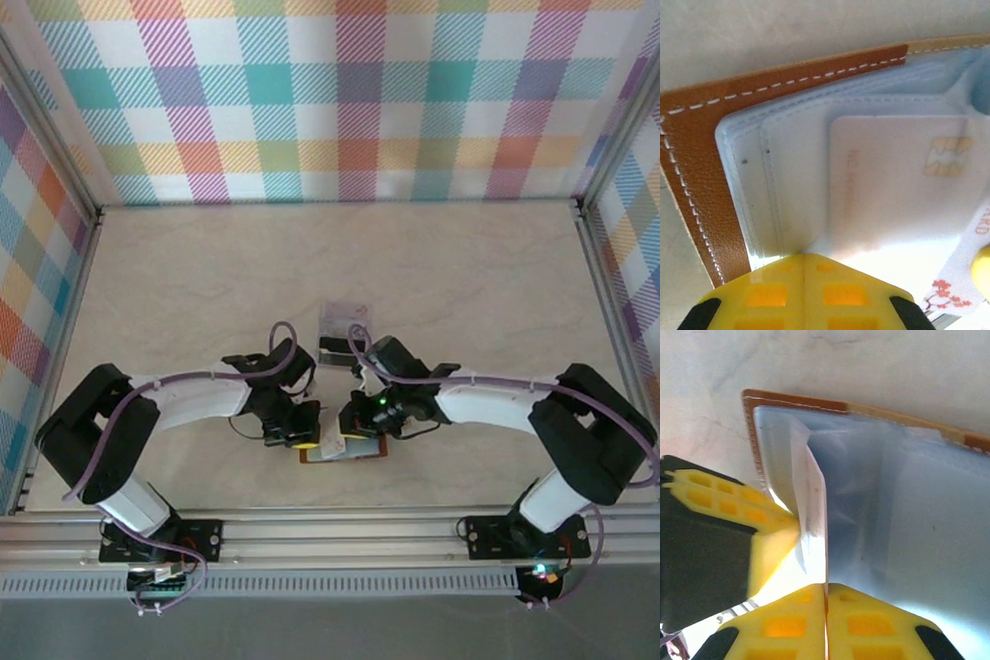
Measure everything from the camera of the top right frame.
| pre-approach end effector alignment for the gold chip at 945,157 | 3.7 centimetres to the right; 4.4 centimetres up |
